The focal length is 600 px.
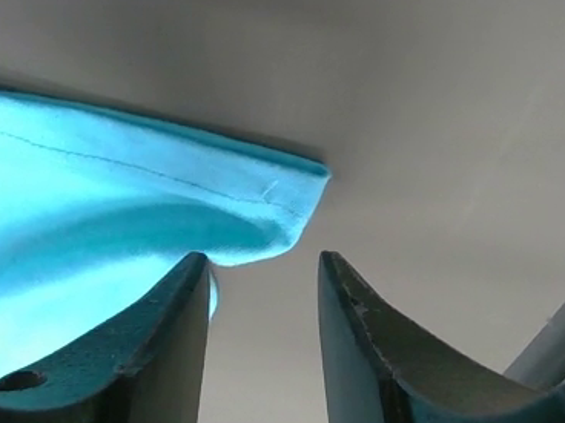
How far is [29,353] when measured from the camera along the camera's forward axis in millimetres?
226

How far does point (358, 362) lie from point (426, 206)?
0.08 metres

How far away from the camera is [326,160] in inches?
6.09

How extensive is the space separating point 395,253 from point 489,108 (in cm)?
5.5

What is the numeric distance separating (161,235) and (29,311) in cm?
6.9

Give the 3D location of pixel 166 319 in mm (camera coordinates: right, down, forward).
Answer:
(-19, 17, 98)

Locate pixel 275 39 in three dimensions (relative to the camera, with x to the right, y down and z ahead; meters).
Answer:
(-0.002, -0.038, 0.131)

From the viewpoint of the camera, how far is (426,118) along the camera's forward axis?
14.2 centimetres

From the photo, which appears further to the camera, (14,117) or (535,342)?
(535,342)

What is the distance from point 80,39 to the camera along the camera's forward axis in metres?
0.14

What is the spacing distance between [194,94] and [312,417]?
0.524 ft

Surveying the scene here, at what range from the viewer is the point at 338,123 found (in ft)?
0.48

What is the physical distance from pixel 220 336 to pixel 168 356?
0.13m

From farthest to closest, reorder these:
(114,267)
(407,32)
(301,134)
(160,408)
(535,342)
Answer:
(535,342), (114,267), (301,134), (407,32), (160,408)

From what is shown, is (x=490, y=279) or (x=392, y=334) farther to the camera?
(x=490, y=279)

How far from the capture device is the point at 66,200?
0.563ft

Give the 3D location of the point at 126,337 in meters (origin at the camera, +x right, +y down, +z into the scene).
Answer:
(-0.023, 0.019, 0.091)

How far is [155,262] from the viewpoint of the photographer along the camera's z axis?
175 millimetres

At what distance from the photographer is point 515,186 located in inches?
6.07

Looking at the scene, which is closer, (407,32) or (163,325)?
(163,325)

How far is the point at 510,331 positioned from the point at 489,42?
0.355 feet

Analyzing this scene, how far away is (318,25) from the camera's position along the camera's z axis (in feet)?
0.42

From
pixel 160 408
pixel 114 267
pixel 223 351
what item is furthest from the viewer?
pixel 223 351
